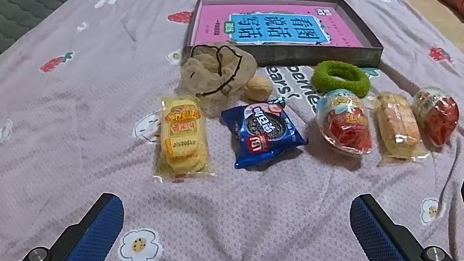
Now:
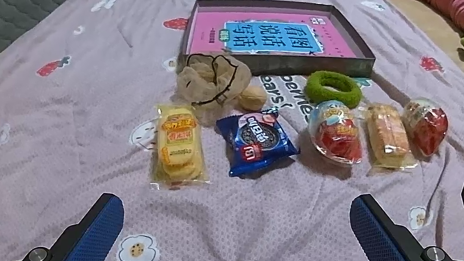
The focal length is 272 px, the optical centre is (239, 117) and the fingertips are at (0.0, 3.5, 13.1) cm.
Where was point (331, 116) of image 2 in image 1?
[340, 104]
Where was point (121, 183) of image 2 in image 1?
[123, 177]
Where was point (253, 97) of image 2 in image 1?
[259, 88]
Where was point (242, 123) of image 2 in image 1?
[247, 113]
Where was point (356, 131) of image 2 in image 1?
[365, 120]
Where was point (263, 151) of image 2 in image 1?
[270, 142]
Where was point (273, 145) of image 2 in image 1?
[280, 135]
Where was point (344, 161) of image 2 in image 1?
[354, 152]
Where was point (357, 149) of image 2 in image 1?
[367, 139]
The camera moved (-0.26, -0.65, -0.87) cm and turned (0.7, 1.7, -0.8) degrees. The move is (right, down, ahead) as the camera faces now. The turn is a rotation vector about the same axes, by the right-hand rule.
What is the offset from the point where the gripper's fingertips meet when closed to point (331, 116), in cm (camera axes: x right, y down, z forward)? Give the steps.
Match in image 1: (340, 104)
Lens distortion: small
With the camera's turn undone = (340, 104) rotated by (-0.7, -1.7, 0.8) degrees = (331, 109)
Parallax in y = 109 − 116 = -7 px, too small to triangulate
Depth ≈ 25.7 cm
Right of the camera ≈ 9.1 cm
Down from the camera ≈ -0.1 cm
Offset = (right, down, depth) − fingertips = (9.1, -0.1, 25.7) − (0.0, 3.5, 13.1) = (9.1, -3.6, 12.6) cm
Would the fingertips close on that exact spot? no
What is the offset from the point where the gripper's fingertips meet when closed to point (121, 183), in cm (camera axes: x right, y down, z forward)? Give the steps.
Match in image 1: (123, 177)
Lens distortion: too large to triangulate
Depth ≈ 24.3 cm
Right of the camera ≈ -11.6 cm
Down from the camera ≈ 6.5 cm
Offset = (right, down, depth) − fingertips = (-11.6, 6.5, 24.3) − (0.0, 3.5, 13.1) = (-11.6, 3.0, 11.2) cm
Would the fingertips close on that exact spot? no
